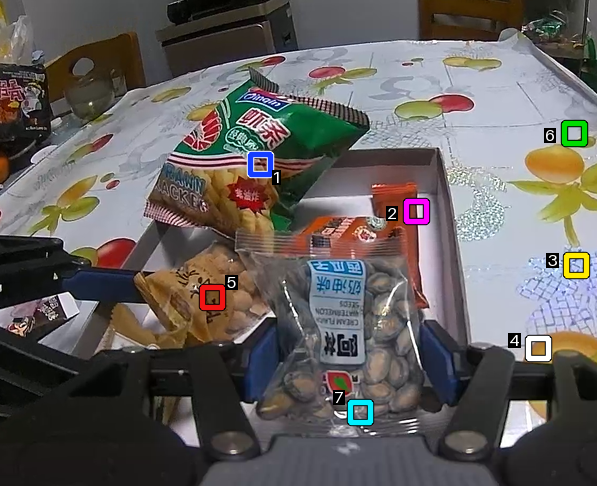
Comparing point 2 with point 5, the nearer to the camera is point 5.
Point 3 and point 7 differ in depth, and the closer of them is point 7.
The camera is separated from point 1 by 22 centimeters.
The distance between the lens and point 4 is 17 centimeters.
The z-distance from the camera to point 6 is 29 centimeters.
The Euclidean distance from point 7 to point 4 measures 11 centimeters.
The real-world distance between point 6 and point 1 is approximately 29 centimeters.
